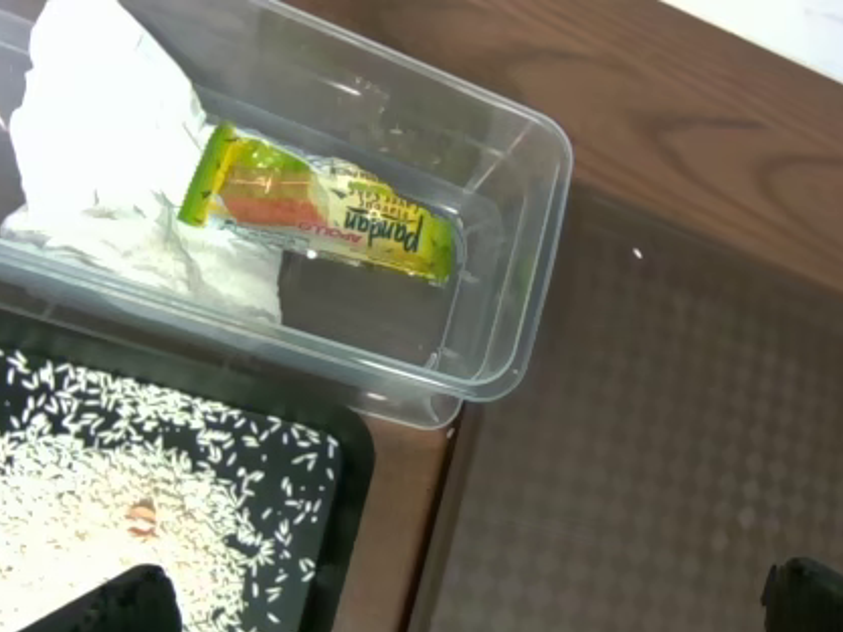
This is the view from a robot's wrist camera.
the white napkin at (110, 130) lateral position vs fingertips: 164 mm to the left
camera depth of the white napkin at (110, 130): 299 mm
the white napkin at (110, 130) above/below tool axis (wrist cam): 38 mm up
